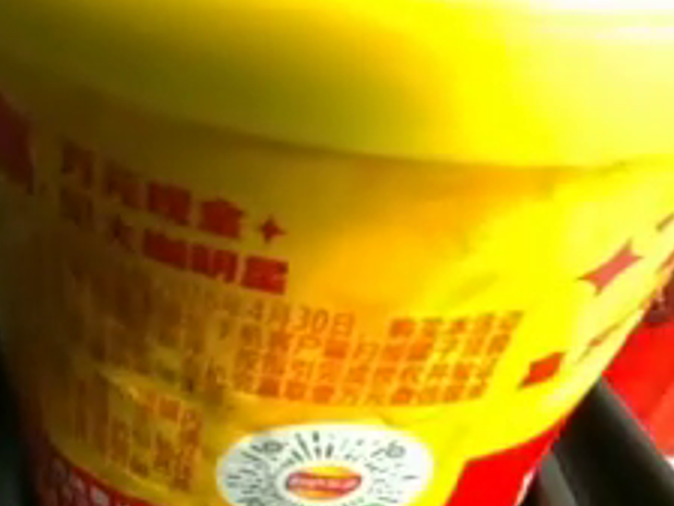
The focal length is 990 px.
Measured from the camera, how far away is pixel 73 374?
0.067 metres

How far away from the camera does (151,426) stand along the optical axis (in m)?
0.067

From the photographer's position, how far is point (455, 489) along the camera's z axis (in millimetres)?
75

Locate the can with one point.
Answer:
[350, 347]

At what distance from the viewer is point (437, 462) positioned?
0.070 meters
